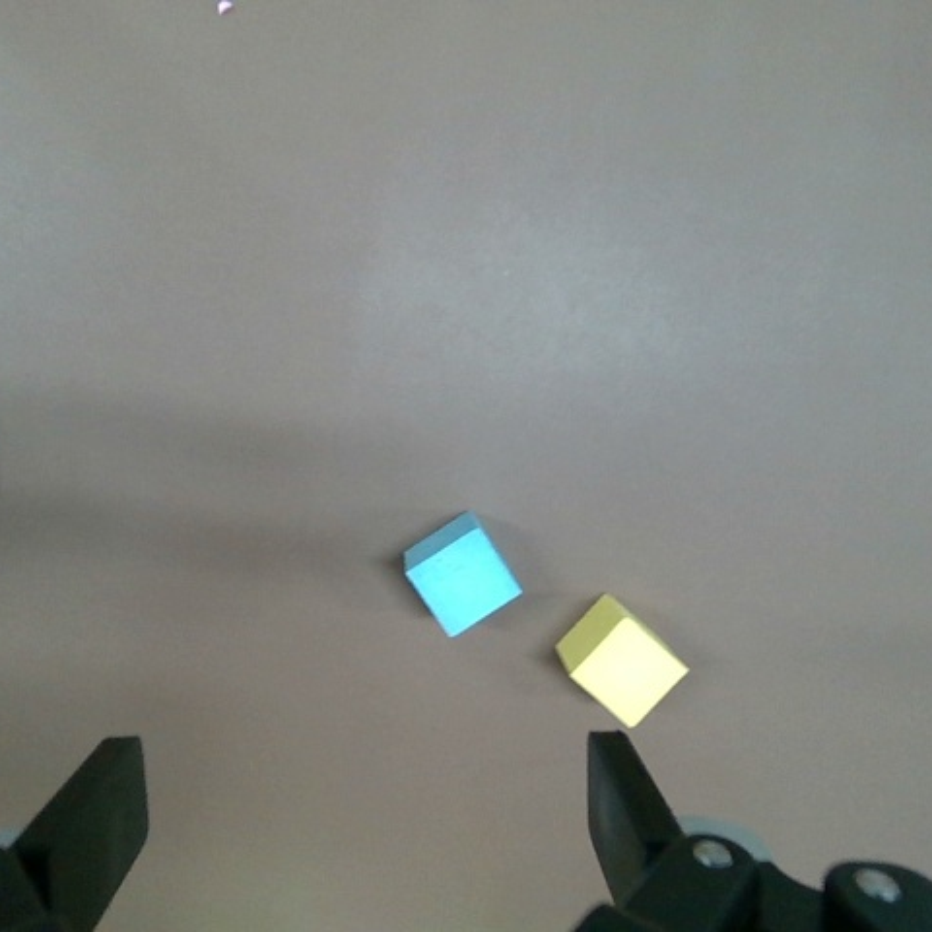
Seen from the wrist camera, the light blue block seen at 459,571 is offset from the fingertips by 4.3 centimeters right.
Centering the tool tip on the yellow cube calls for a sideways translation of 15.7 centimeters right.
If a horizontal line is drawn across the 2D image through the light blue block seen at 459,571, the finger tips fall below it.
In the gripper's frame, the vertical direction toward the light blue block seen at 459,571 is down.
